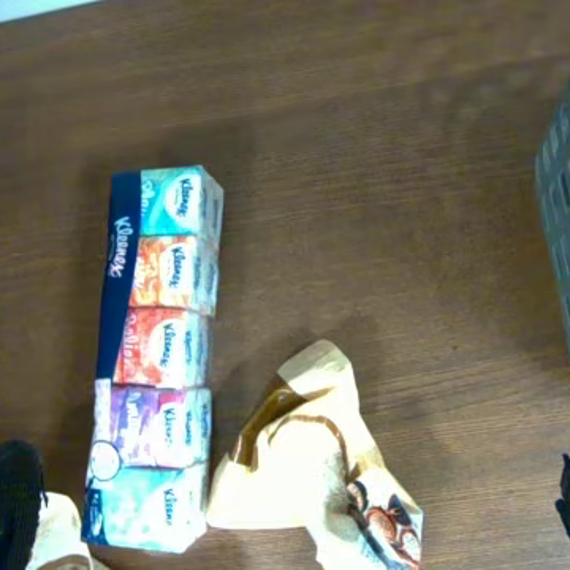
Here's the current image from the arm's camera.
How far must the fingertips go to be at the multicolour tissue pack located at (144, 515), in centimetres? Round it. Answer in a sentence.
The multicolour tissue pack located at (144, 515) is 29 cm away.

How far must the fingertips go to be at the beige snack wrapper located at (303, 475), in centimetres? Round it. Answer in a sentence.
The beige snack wrapper located at (303, 475) is 28 cm away.

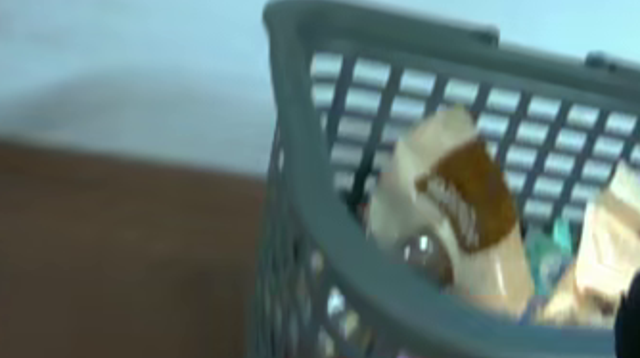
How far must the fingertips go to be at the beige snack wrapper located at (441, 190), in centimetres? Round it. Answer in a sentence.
The beige snack wrapper located at (441, 190) is 34 cm away.

